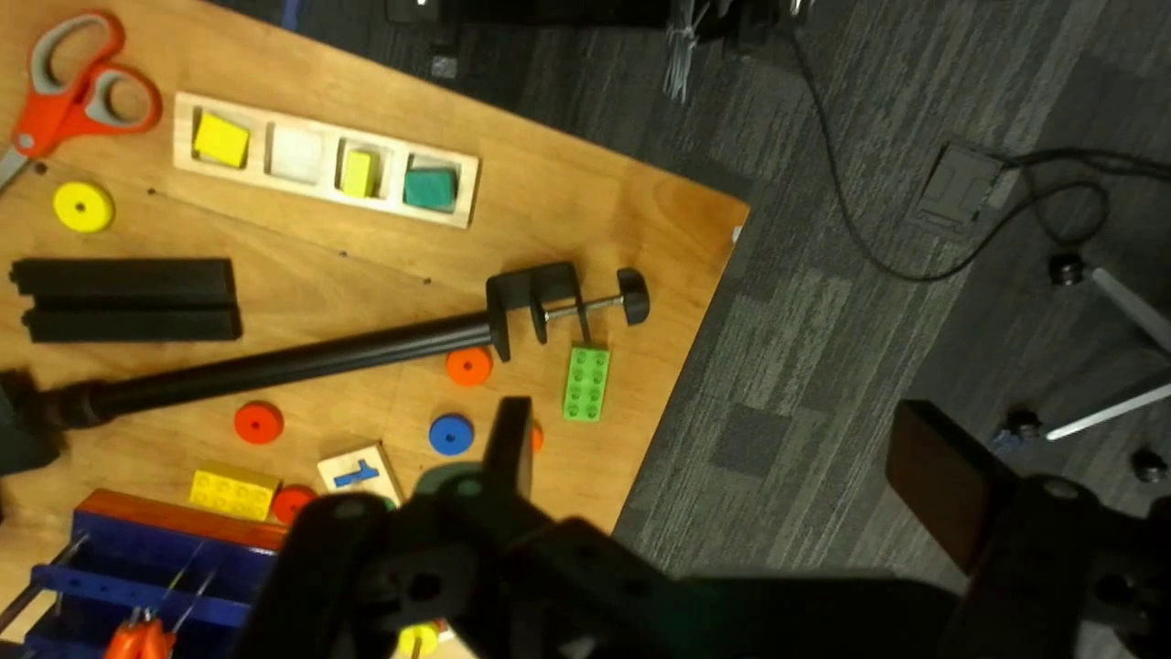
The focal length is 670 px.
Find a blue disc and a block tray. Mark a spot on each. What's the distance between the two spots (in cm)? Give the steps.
Blue disc: pixel (451, 435), depth ≈ 58.2 cm
Block tray: pixel (316, 188), depth ≈ 49.7 cm
Gap in the image plane ≈ 21.2 cm
Depth gap = 58.2 - 49.7 = 8.5 cm
Distance = √(gap in the image plane² + depth gap²) = √(21.2² + 8.5²) = 22.8 cm
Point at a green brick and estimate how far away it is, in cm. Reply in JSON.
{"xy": [586, 383], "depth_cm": 56.4}
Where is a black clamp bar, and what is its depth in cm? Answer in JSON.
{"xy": [365, 356], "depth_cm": 51.8}
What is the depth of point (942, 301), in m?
1.476
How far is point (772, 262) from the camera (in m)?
1.406
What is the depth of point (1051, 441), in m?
1.623
